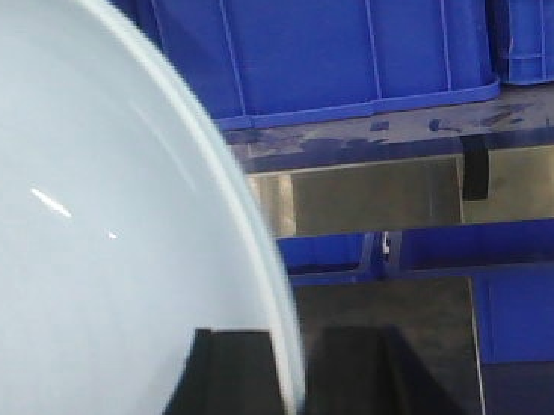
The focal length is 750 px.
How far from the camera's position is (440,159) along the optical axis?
20.99 inches

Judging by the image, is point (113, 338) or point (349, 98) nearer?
point (113, 338)

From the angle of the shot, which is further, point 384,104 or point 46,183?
point 384,104

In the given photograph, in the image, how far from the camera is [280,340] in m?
0.109

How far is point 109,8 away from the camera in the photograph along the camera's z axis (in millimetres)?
132

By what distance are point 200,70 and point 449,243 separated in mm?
640

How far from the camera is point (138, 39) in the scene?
13.0 centimetres

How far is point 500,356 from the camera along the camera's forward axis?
1.108 meters

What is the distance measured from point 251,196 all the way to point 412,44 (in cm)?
60.4

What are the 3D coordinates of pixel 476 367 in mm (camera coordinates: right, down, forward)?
(128, 103, 480)

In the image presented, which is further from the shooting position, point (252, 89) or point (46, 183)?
point (252, 89)

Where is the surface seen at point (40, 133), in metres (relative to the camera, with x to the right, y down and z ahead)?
(-0.047, -0.015, 0.149)

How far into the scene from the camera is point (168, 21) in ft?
2.391

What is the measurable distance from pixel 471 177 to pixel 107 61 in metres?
0.434

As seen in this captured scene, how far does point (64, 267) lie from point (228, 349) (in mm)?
55

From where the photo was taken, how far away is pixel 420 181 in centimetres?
54.5

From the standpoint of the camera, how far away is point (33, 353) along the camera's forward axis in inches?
5.93
